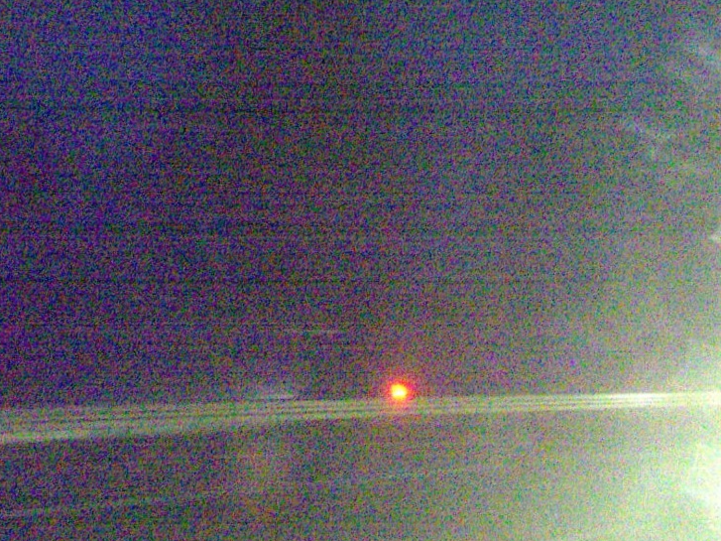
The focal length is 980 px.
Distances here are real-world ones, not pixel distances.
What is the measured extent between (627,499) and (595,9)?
8.92m

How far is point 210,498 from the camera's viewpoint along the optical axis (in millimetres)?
9684

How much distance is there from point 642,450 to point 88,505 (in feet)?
28.7

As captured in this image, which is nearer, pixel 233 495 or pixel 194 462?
pixel 233 495

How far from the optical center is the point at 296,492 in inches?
384

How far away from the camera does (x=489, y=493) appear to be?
9872mm

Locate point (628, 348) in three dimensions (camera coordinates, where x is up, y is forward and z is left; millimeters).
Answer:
(-4618, 59439, -16455)

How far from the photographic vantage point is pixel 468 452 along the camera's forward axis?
14.1m

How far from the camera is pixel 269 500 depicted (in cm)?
929

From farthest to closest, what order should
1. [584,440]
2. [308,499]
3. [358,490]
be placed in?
1. [584,440]
2. [358,490]
3. [308,499]

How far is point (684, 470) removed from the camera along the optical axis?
11844mm

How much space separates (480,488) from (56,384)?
6331cm

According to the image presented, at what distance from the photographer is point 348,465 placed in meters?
12.2

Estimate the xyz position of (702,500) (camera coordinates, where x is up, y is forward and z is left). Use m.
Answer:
(-2.18, 9.43, -3.37)

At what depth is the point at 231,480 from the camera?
10.7 m

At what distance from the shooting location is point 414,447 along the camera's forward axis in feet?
48.9

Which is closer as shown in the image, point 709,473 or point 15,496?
point 15,496

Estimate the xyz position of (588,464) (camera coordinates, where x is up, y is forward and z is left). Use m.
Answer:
(-2.41, 12.50, -2.97)

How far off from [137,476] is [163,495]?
5.04 ft

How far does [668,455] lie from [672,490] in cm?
372

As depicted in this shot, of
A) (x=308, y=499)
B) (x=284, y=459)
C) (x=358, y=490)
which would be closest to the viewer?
(x=308, y=499)

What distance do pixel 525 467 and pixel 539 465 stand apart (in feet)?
1.63

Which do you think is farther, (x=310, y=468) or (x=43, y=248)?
(x=43, y=248)
